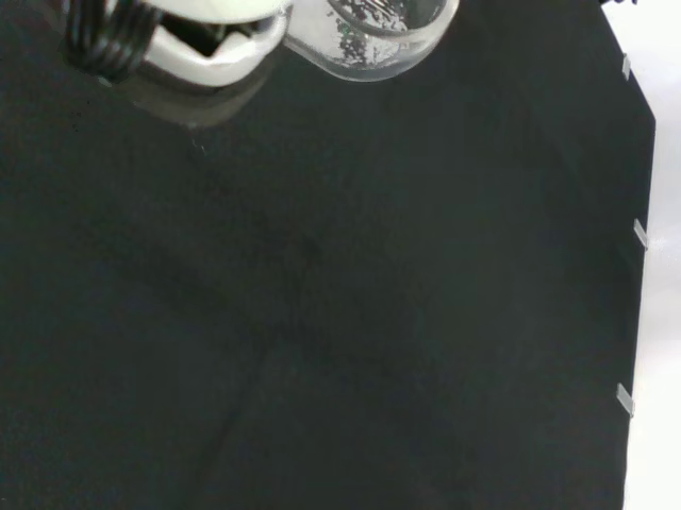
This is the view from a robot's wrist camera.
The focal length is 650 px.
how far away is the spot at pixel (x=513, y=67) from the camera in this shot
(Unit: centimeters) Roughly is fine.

69 cm

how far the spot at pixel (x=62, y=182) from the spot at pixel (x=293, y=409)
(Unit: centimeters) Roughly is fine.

18 cm

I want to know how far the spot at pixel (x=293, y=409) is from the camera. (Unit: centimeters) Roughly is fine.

39 cm

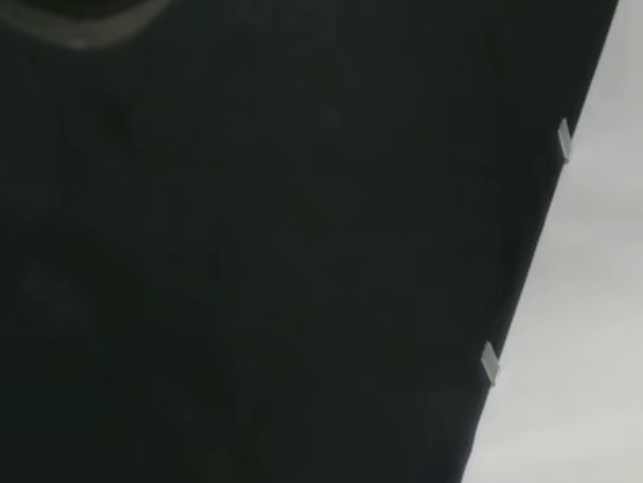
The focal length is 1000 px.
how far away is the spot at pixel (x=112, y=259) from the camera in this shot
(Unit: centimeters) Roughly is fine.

43 cm

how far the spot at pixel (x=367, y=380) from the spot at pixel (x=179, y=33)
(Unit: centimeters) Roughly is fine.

29 cm

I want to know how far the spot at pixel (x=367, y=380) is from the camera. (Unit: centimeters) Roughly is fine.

66 cm

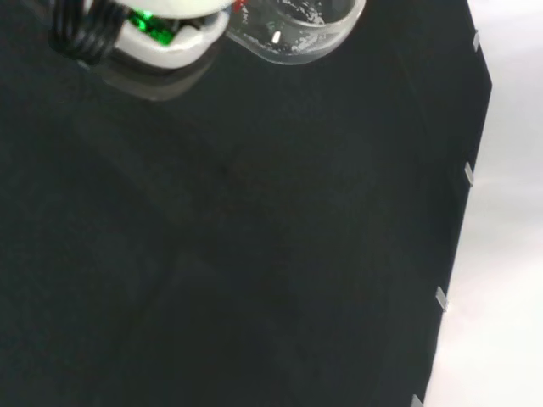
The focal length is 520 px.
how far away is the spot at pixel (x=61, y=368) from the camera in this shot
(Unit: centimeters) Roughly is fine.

31 cm

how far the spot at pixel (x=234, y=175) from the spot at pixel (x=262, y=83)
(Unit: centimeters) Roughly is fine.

9 cm

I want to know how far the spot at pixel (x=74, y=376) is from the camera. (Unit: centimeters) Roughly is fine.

31 cm

